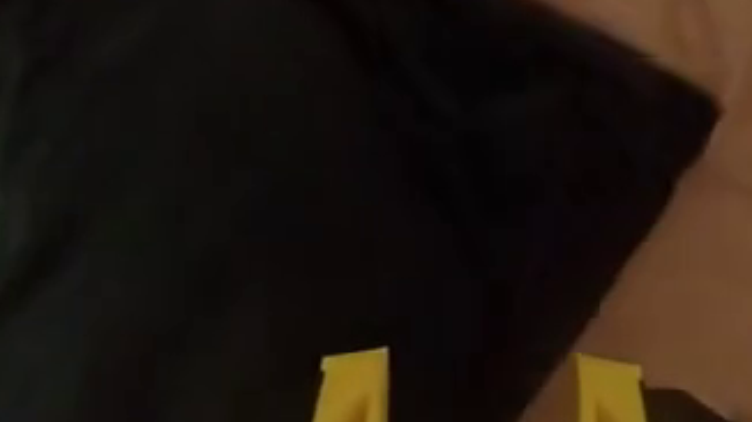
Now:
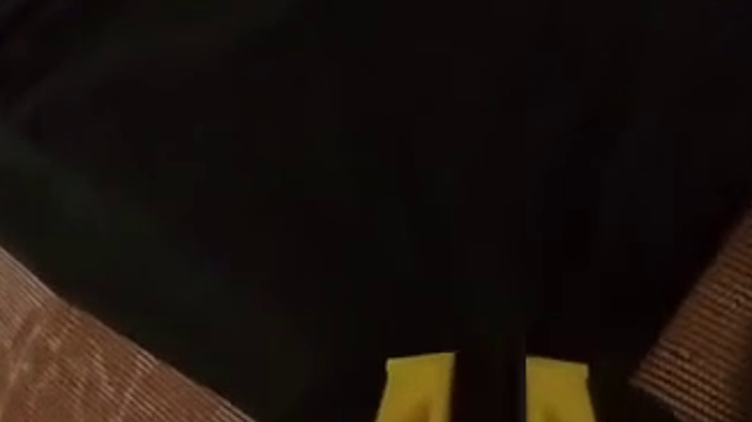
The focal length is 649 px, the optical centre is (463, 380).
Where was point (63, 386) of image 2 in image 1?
out of view
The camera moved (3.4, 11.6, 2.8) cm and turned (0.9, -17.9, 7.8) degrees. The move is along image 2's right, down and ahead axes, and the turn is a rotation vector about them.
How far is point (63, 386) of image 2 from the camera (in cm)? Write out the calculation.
In image 1: out of view, so can't triangulate
Estimated depth ≈ 24.8 cm
